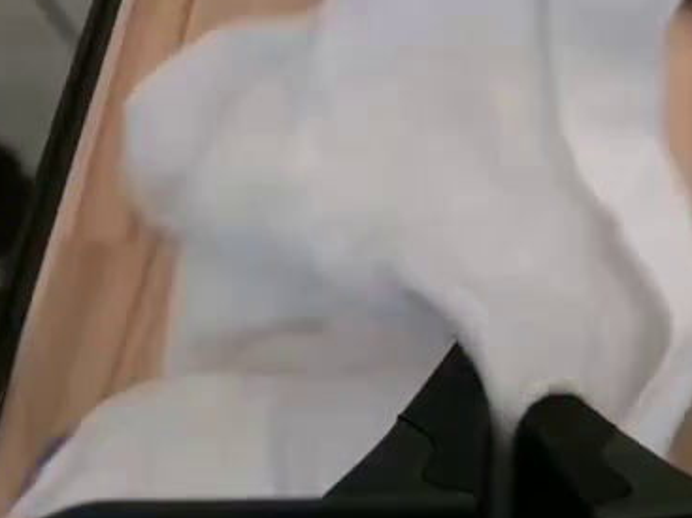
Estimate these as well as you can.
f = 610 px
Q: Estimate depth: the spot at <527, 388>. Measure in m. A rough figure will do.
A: Its depth is about 0.08 m.
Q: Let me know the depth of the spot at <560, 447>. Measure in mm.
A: Maybe 66 mm.
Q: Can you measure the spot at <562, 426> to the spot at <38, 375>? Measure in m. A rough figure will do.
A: That's roughly 0.39 m.
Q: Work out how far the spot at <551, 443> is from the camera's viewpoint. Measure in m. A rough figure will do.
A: Approximately 0.07 m.
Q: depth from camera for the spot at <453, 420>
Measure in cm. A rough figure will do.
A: It's roughly 7 cm from the lens.
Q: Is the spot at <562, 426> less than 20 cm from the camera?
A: yes
